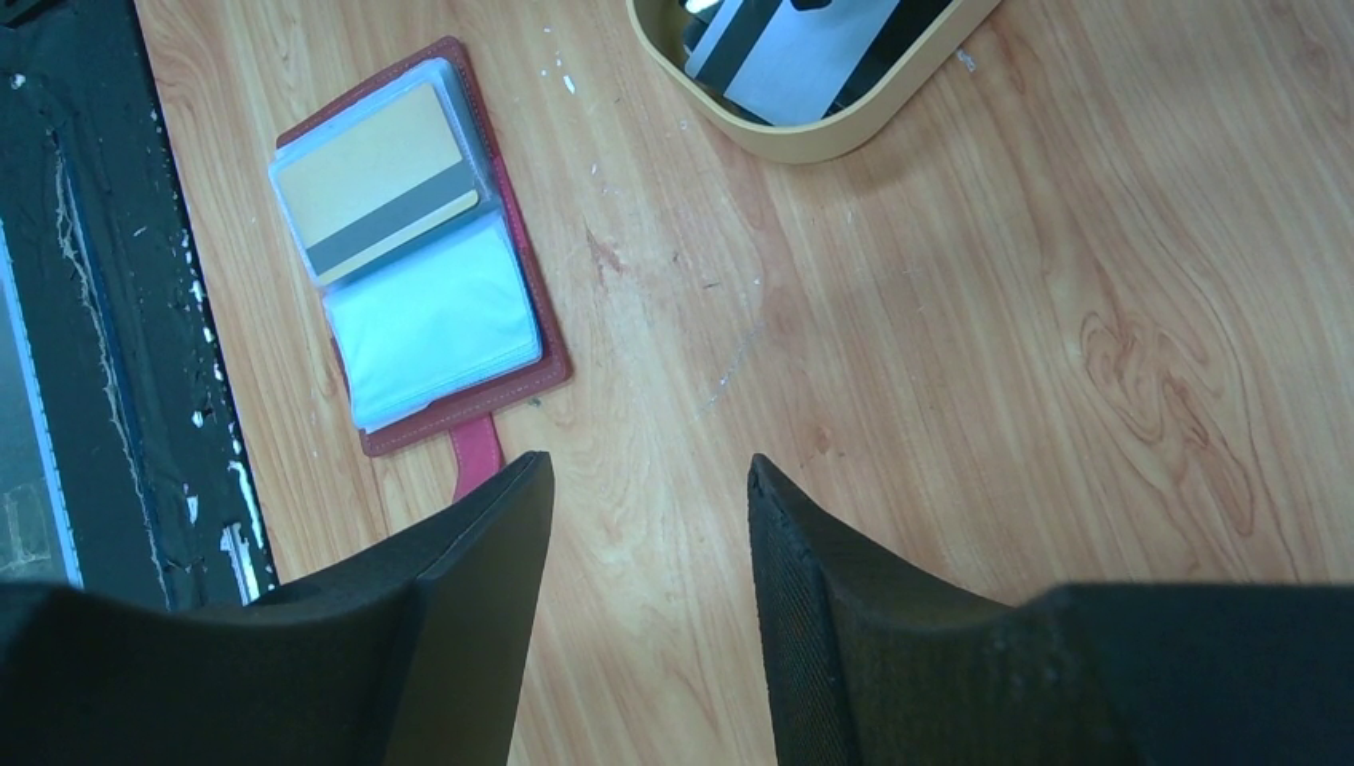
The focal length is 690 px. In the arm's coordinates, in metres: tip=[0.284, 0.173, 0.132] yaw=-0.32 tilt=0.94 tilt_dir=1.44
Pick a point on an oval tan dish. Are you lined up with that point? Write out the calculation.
Oval tan dish: at (815, 142)
Where the gripper would land if lowered vertically: (733, 444)
Gap right in the image ≈ 0.033 m
Gap up in the image ≈ 0.100 m
Image right, in the arm's axes = (cos(yaw), sin(yaw)) = (cos(-0.32), sin(-0.32)) = (0.949, -0.315)
Image up, in the arm's axes = (-sin(yaw), cos(yaw)) = (0.315, 0.949)
Move = gap right × image right + gap up × image up = 0.033 × (0.949, -0.315) + 0.100 × (0.315, 0.949) = (0.063, 0.085) m
New position = tip + move = (0.284, 0.173) + (0.063, 0.085) = (0.347, 0.258) m
Length of the move = √(0.063² + 0.085²) = 0.106 m
Lined up (within 0.02 m)? 0.106 ≥ 0.02, so no
